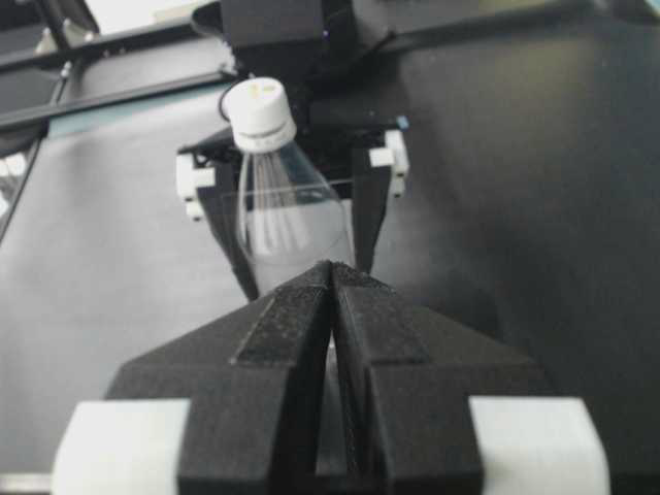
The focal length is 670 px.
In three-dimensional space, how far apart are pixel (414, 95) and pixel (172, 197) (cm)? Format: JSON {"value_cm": 26.9}
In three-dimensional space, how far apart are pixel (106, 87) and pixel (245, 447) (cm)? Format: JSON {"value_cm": 89.4}
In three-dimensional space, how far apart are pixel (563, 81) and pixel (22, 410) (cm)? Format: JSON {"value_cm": 56.0}
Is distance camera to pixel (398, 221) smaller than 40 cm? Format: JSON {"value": false}
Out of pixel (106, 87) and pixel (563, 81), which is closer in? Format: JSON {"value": "pixel (563, 81)"}
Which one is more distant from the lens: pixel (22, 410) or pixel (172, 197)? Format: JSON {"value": "pixel (172, 197)"}
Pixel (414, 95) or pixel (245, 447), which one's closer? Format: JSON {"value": "pixel (245, 447)"}
